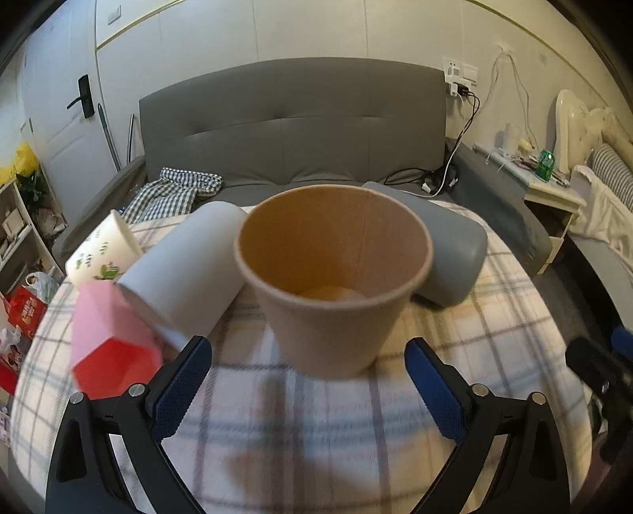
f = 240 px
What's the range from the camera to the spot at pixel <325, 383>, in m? 0.136 m.
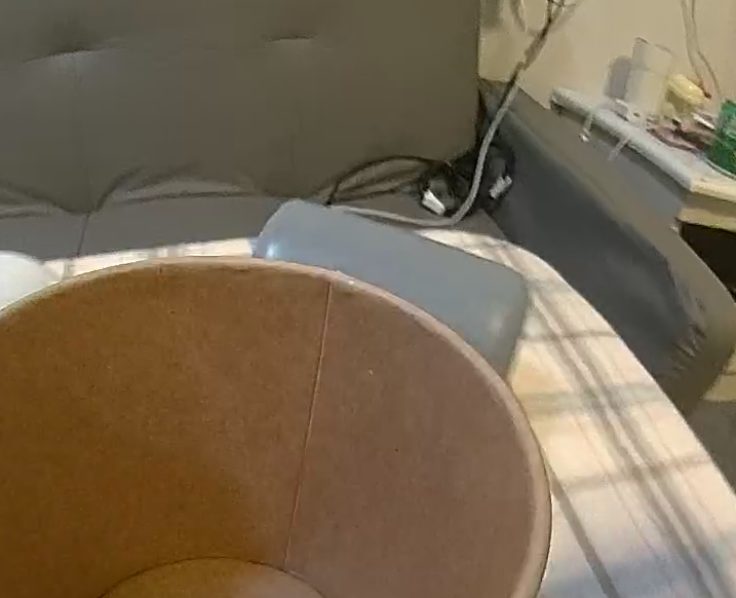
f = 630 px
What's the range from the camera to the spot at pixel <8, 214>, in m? 0.789 m.
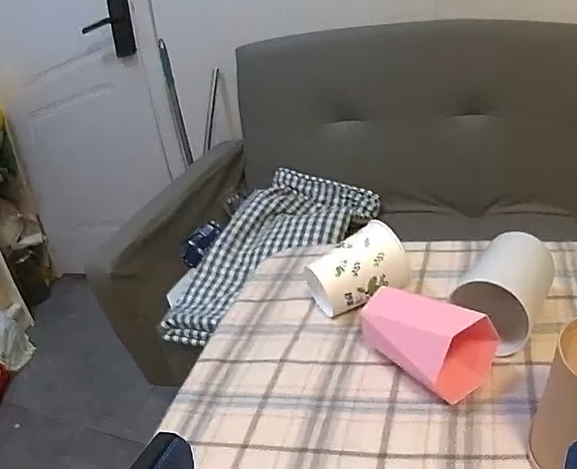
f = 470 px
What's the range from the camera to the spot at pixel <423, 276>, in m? 0.461 m.
